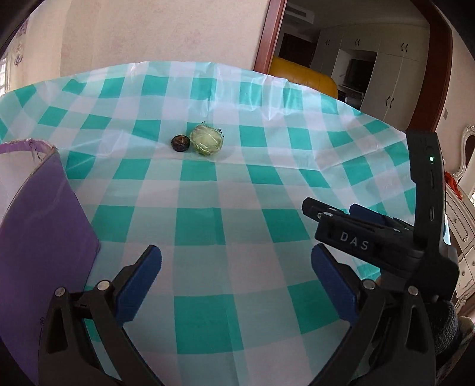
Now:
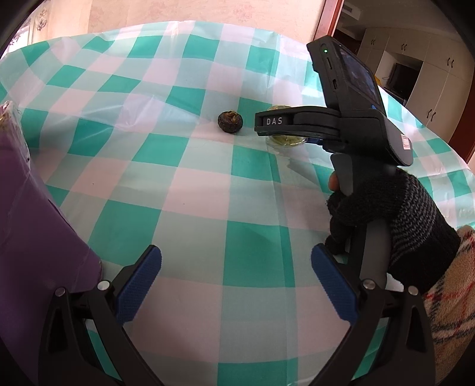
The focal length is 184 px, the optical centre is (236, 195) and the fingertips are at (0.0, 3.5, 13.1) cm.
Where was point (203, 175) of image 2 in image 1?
[161, 183]
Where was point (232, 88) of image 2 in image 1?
[180, 116]
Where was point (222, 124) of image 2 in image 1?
[174, 145]
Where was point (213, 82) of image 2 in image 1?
[165, 113]
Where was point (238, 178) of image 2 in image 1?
[186, 181]
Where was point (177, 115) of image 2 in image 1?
[141, 143]
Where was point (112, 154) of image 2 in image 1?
[98, 176]
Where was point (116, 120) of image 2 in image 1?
[97, 151]
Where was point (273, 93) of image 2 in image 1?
[213, 114]
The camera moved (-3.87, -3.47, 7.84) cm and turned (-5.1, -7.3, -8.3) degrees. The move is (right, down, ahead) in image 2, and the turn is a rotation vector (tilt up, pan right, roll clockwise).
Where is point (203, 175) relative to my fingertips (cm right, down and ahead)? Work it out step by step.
In image 1: (161, 183)
Lens distortion: too large to triangulate
Estimated depth ≈ 18.5 cm
Right of the camera = (x - centre x) · depth / focal length = (203 - 236) · 18.5 / 184 = -3.3 cm
Down from the camera = (y - centre y) · depth / focal length = (175 - 195) · 18.5 / 184 = -2.0 cm
From the fingertips = (right, down, depth) - fingertips = (-3.3, -2.0, 18.5) - (0.0, 3.5, 13.1) = (-3.3, -5.5, 5.4) cm
Between the fingers? no
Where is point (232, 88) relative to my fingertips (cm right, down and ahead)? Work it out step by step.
In image 1: (180, 116)
Lens distortion: too large to triangulate
Estimated depth ≈ 26.6 cm
Right of the camera ≈ -0.8 cm
Down from the camera ≈ -17.6 cm
From the fingertips = (right, down, depth) - fingertips = (-0.8, -17.6, 26.6) - (0.0, 3.5, 13.1) = (-0.8, -21.1, 13.5) cm
Between the fingers? no
